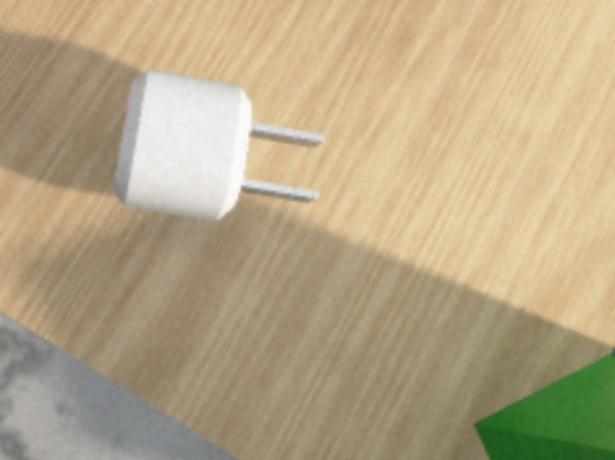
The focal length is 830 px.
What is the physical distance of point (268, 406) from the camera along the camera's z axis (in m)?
0.186

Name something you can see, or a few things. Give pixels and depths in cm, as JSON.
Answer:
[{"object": "plug", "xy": [194, 147], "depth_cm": 16.3}]

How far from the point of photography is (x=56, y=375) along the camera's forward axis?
0.176m

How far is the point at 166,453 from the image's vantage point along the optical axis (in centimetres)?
18.0

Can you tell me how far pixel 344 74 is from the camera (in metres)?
0.202

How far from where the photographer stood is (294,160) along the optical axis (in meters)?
0.196

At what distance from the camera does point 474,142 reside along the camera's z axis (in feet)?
0.683

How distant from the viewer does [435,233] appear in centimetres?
20.2

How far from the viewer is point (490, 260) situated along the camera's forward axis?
20.5 cm
